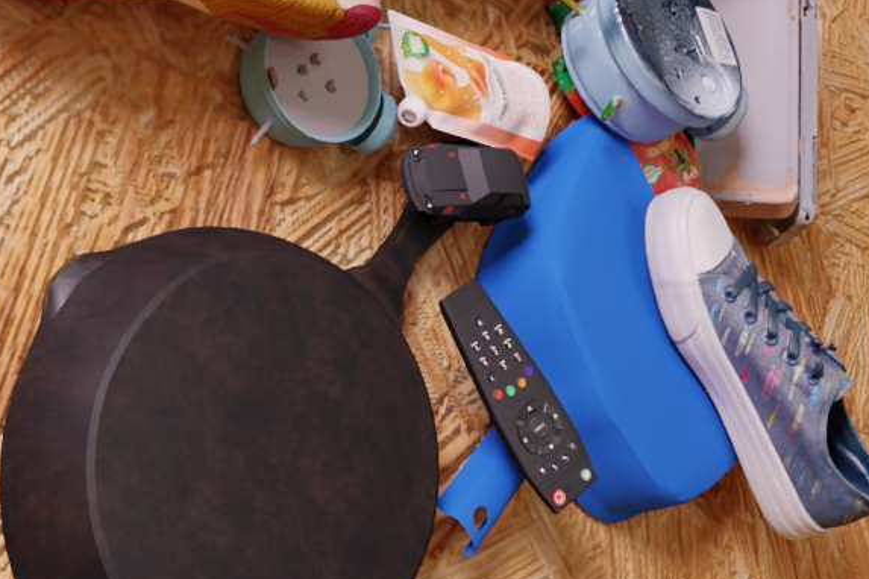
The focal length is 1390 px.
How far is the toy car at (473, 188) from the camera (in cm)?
75.2
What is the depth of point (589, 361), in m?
0.77
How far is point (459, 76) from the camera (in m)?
0.77
